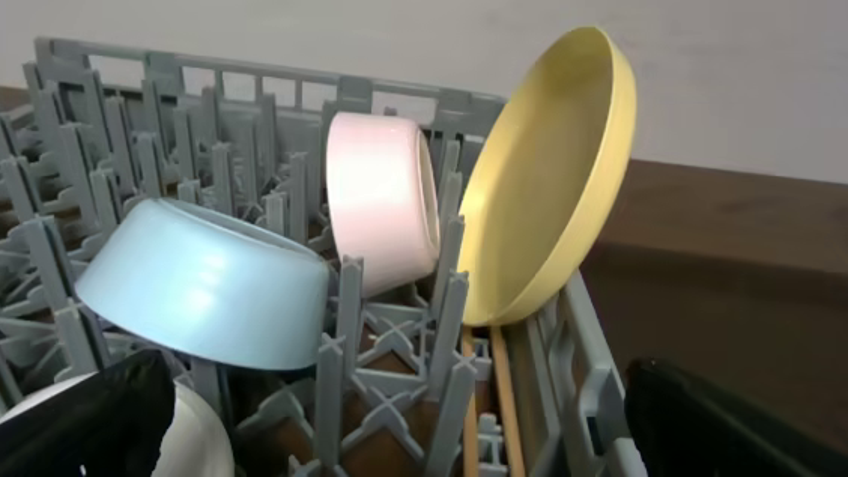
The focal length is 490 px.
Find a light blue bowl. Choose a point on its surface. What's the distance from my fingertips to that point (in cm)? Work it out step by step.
Where the fingertips would meet: at (389, 379), depth ≈ 9.5 cm
Light blue bowl: at (202, 282), depth ≈ 19.3 cm
Forward = object depth - fingertip depth = 19.3 - 9.5 = 9.8 cm
Right of the fingertips ≈ -7.5 cm
Down from the fingertips ≈ -0.4 cm
Straight-line distance = sqrt(forward^2 + right^2 + down^2) = sqrt(9.8^2 + (-7.5)^2 + (-0.4)^2) = 12.3 cm
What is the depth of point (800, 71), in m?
0.56
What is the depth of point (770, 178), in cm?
61.6
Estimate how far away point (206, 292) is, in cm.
19.2
